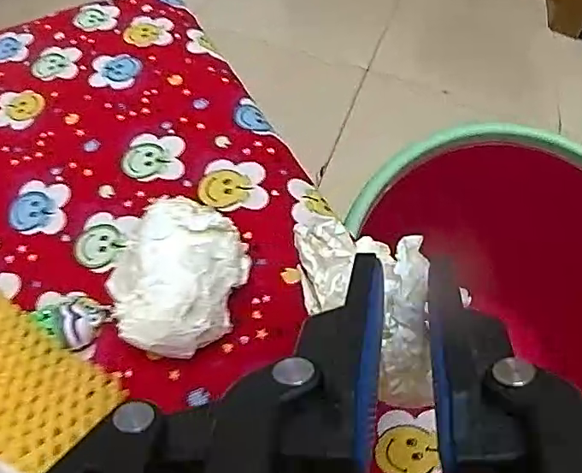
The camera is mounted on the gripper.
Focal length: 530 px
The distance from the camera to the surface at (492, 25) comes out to 138cm.
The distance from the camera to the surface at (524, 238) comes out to 42cm.
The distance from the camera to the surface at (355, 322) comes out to 9cm.
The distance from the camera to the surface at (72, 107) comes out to 31cm.
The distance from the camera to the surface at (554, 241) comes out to 40cm.
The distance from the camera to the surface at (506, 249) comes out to 44cm.
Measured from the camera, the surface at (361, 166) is 105cm away.
